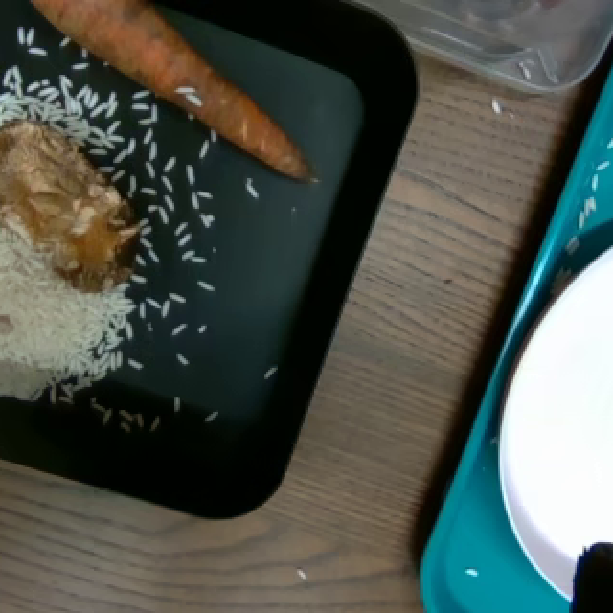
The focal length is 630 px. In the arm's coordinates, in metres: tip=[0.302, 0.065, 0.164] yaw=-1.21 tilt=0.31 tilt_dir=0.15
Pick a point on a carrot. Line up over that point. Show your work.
Carrot: pixel (121, 29)
Where the gripper would land: (248, 366)
Offset right in the picture ≈ -0.046 m
Offset up in the picture ≈ 0.123 m
Picture right, in the arm's axes = (cos(yaw), sin(yaw)) = (cos(-1.21), sin(-1.21)) = (0.353, -0.936)
Picture up, in the arm's axes = (-sin(yaw), cos(yaw)) = (0.936, 0.353)
Move = offset right · picture right + offset up · picture up = -0.046 · (0.353, -0.936) + 0.123 · (0.936, 0.353) = (0.099, 0.086) m
Target = tip + move = (0.302, 0.065) + (0.099, 0.086) = (0.401, 0.151) m
Distance to move = √(0.099² + 0.086²) = 0.131 m
Lined up before the move (within 0.02 m)? 0.131 ≥ 0.02, so no
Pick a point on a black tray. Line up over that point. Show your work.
Black tray: pixel (313, 54)
Where the gripper would land: (248, 366)
Offset right in the picture ≈ 0.023 m
Offset up in the picture ≈ 0.123 m
Picture right, in the arm's axes = (cos(yaw), sin(yaw)) = (cos(-1.21), sin(-1.21)) = (0.353, -0.936)
Picture up, in the arm's axes = (-sin(yaw), cos(yaw)) = (0.936, 0.353)
Move = offset right · picture right + offset up · picture up = 0.023 · (0.353, -0.936) + 0.123 · (0.936, 0.353) = (0.123, 0.022) m
Target = tip + move = (0.302, 0.065) + (0.123, 0.022) = (0.425, 0.087) m
Distance to move = √(0.123² + 0.022²) = 0.125 m
Lined up before the move (within 0.02 m)? 0.125 ≥ 0.02, so no
